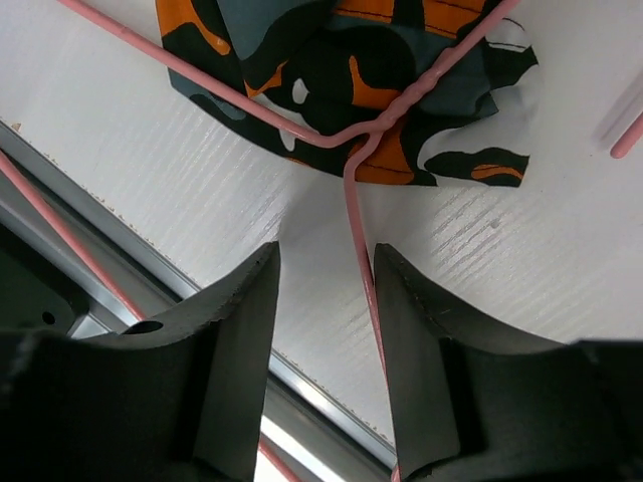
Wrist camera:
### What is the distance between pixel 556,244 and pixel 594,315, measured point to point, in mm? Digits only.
32

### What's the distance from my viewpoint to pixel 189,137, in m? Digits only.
0.151

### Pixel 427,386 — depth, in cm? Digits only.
8.0

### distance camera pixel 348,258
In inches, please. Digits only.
6.1

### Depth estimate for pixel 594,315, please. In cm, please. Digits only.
14.8

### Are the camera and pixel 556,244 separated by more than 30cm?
no

